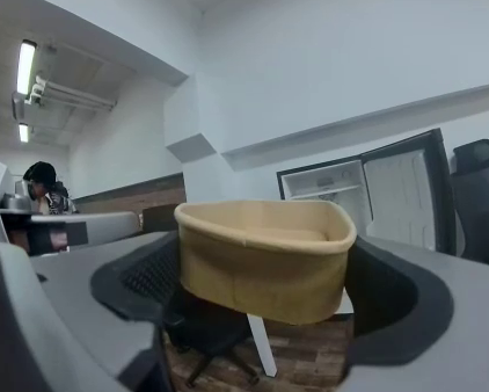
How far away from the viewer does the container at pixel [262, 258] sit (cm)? 7.1 cm.
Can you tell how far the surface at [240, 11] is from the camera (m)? 1.059 m.
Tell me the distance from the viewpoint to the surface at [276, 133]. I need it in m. 1.084 m.
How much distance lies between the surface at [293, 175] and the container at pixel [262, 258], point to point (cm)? 79.2 cm.
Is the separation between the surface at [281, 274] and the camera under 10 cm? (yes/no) Yes.
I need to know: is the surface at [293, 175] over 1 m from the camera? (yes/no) No.
